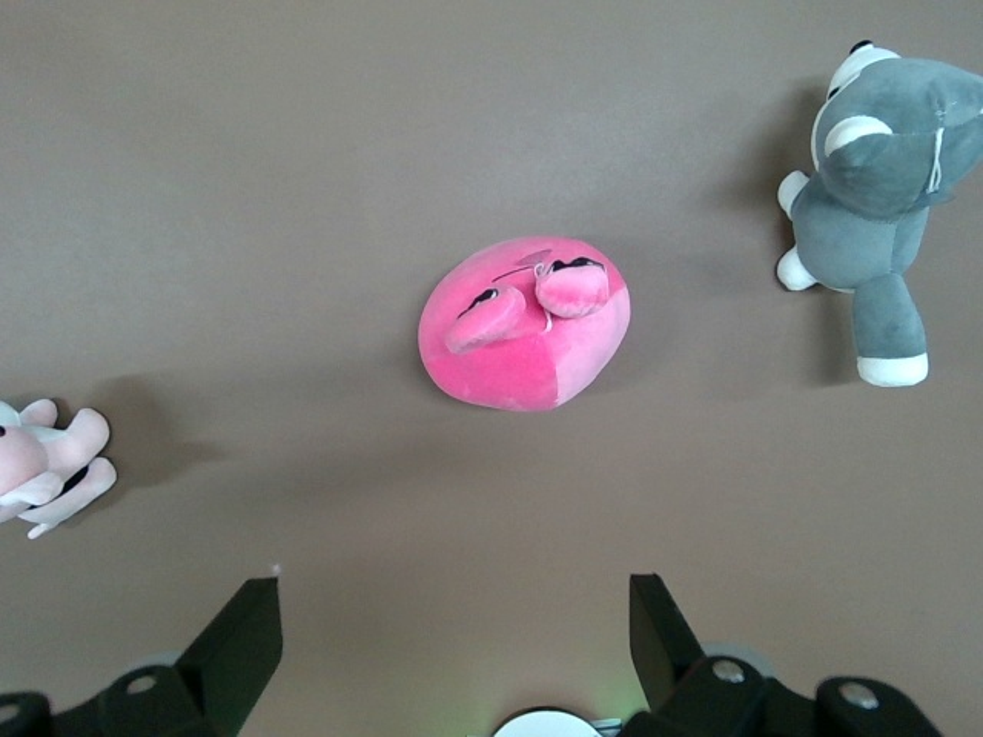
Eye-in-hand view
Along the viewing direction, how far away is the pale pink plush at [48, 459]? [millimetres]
544 mm
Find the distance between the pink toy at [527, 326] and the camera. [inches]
17.4 in
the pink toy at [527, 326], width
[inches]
7.2 in
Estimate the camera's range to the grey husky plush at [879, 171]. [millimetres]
427 mm
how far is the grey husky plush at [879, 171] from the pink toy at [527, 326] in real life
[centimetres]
27.9 cm
